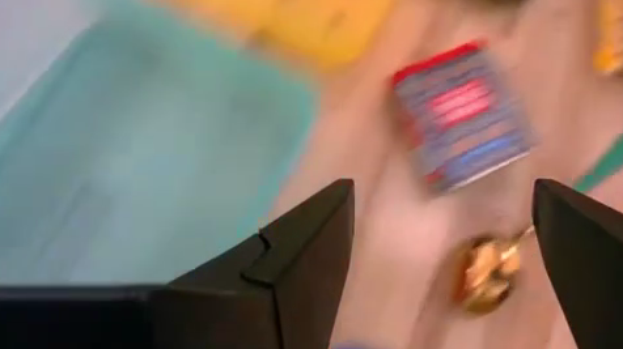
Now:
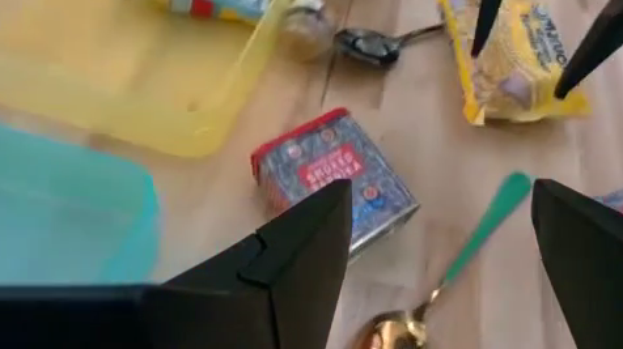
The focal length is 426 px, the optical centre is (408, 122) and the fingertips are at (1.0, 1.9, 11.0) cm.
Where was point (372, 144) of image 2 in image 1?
[499, 82]
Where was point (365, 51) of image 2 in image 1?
out of view
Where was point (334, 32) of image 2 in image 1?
out of view
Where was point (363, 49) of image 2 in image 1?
out of view
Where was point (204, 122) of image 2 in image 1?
[346, 40]
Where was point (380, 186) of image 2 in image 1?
[501, 127]
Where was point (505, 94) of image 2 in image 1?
out of view
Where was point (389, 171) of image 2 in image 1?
[510, 114]
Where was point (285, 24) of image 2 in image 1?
out of view
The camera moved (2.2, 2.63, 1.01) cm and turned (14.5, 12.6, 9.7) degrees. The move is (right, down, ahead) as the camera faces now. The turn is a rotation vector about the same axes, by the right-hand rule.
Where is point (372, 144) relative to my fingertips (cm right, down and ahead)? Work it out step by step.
Same point in image 1: (499, 82)
Lens distortion: small
With the camera's turn undone = (499, 82) rotated by (-14.5, -12.6, -9.7) degrees = (405, 183)
Parallax in y = 183 − 144 = 39 px
Pixels from centre = 183 − 122 = 61 px
Depth = (focal length × move down − pixels from centre × move ahead) / parallax = (426 × 2.63 − 61 × 1.01) / 39 = (1120.38 − 61.61) / 39 = 1058.77 / 39 = 27.1 cm
Right of the camera = (x − centre x) × depth / focal length = (372 − 408) × 27.1 / 426 = -2.3 cm
Down from the camera = (y − centre y) × depth / focal length = (144 − 122) × 27.1 / 426 = 1.4 cm
From the fingertips = (right, down, depth) − fingertips = (-2.3, 1.4, 27.1) − (1.0, 1.9, 11.0) = (-3.3, -0.5, 16.1) cm
Between the fingers? no
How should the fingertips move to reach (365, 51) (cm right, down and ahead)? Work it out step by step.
Same point in image 1: out of view, so can't triangulate
Depth by eye ≈ 33.6 cm
Right of the camera = (x − centre x) × depth / focal length = (365 − 408) × 33.6 / 426 = -3.4 cm
Down from the camera = (y − centre y) × depth / focal length = (51 − 122) × 33.6 / 426 = -5.6 cm
From the fingertips = (right, down, depth) − fingertips = (-3.4, -5.6, 33.6) − (1.0, 1.9, 11.0) = (-4.4, -7.5, 22.6) cm
Between the fingers? no
